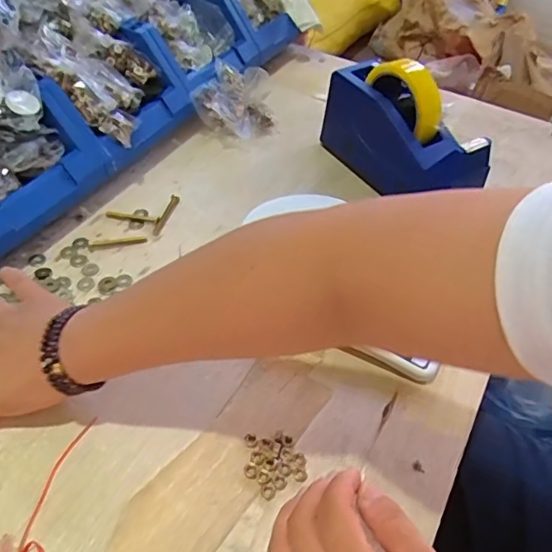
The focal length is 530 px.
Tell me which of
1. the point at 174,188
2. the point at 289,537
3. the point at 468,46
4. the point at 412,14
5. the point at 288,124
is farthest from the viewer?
the point at 412,14

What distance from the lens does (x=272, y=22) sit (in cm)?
79.9

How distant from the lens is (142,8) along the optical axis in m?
0.65

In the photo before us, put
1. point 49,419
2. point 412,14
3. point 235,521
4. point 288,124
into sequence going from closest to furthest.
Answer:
1. point 235,521
2. point 49,419
3. point 288,124
4. point 412,14

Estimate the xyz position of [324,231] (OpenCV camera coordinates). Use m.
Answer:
(0.026, -0.024, 0.287)

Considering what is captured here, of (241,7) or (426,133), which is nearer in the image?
(426,133)

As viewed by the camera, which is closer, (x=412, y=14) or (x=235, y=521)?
(x=235, y=521)

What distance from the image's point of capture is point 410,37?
1.37 meters

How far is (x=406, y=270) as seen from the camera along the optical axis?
264 mm

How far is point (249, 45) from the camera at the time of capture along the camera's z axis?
728 mm

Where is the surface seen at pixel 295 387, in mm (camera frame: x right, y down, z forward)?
(16, 91, 439)

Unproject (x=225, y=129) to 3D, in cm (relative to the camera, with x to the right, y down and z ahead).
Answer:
(-6.3, -18.4, 67.0)

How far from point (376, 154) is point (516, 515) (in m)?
0.39

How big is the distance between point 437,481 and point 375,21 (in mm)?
1508

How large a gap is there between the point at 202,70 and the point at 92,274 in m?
0.32

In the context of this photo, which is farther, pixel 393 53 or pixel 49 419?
pixel 393 53

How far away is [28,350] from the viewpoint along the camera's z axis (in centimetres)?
38.5

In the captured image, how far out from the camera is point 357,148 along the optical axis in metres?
0.62

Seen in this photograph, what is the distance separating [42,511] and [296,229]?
26.0 cm

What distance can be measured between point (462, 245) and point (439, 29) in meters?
1.20

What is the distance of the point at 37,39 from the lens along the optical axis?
0.55 m

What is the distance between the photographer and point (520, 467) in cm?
51.1

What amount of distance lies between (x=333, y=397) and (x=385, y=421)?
0.04 metres
